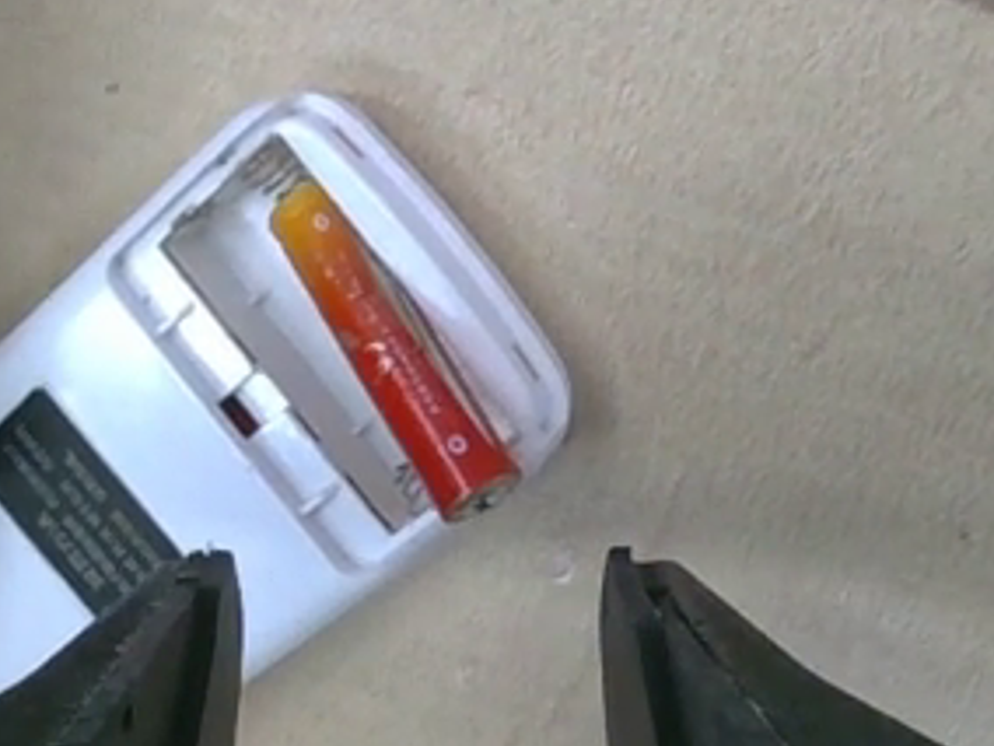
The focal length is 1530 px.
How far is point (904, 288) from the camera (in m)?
0.171
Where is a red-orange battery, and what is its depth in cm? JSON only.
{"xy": [449, 439], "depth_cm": 17.1}
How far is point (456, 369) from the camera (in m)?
0.173
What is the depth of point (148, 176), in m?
0.199
